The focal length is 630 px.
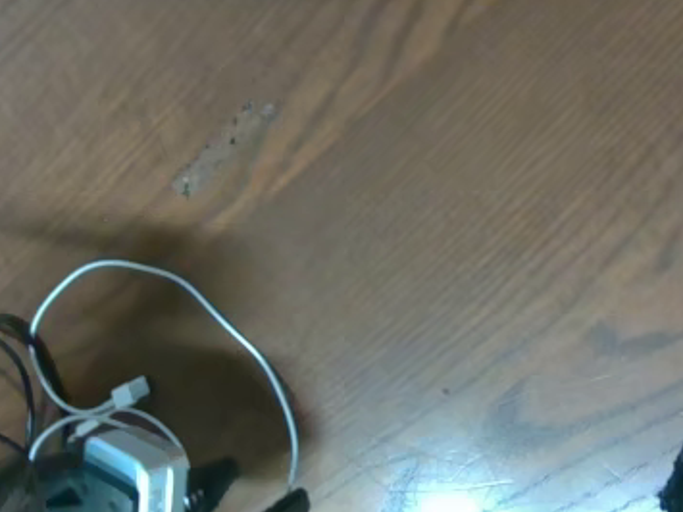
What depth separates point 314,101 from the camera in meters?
0.386

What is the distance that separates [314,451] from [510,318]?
0.146 meters

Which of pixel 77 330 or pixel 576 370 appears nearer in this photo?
pixel 576 370

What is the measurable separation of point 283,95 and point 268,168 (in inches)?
1.80

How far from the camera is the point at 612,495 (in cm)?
35.1

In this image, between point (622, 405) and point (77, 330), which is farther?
point (77, 330)

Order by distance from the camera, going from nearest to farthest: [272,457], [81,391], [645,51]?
[645,51]
[272,457]
[81,391]

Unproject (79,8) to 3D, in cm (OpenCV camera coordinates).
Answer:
(-17.3, -16.3, 41.8)

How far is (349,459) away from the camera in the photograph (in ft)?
1.254

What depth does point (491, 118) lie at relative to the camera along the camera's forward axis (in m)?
0.365

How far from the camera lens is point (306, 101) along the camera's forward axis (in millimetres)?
387

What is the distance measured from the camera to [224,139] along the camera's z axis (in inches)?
15.67

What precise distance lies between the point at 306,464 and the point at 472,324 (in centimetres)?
13.6

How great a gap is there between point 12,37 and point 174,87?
0.126 m

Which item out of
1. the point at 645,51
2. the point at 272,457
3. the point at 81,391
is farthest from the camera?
the point at 81,391

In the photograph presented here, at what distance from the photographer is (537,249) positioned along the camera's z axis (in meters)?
0.359

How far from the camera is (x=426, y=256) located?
372mm

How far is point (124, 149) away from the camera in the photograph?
412mm

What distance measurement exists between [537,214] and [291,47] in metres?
0.179

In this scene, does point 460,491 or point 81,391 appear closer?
point 460,491

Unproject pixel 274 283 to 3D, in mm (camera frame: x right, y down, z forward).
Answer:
(-42, 18, 392)

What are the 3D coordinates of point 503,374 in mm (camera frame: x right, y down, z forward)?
(95, 69, 363)

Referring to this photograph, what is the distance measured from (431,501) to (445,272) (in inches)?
5.48
